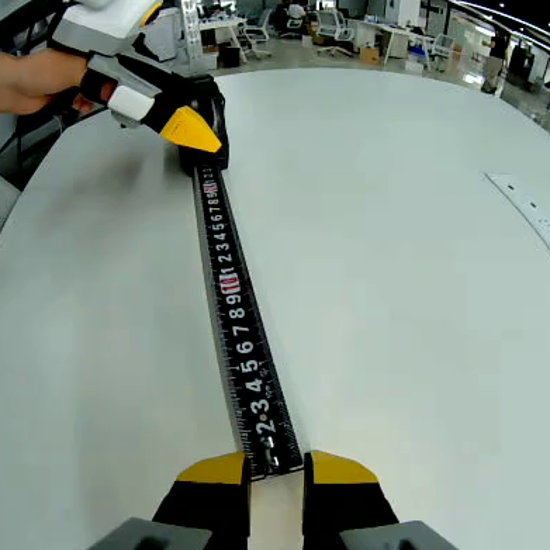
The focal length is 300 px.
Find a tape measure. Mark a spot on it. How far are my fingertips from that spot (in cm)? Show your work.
Where the fingertips would meet: pixel (286, 442), depth ≈ 12.5 cm
Tape measure: pixel (262, 418), depth ≈ 11.4 cm
Ahead = object depth − fingertip depth = 11.4 − 12.5 = -1.1 cm
Right of the fingertips ≈ -1.0 cm
Down from the fingertips ≈ -1.7 cm
Straight-line distance = √(ahead² + right² + down²) = √((-1.1)² + (-1.0)² + (-1.7)²) = 2.3 cm
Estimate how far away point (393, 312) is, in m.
0.156
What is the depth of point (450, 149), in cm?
27.0
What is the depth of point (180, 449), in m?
0.125
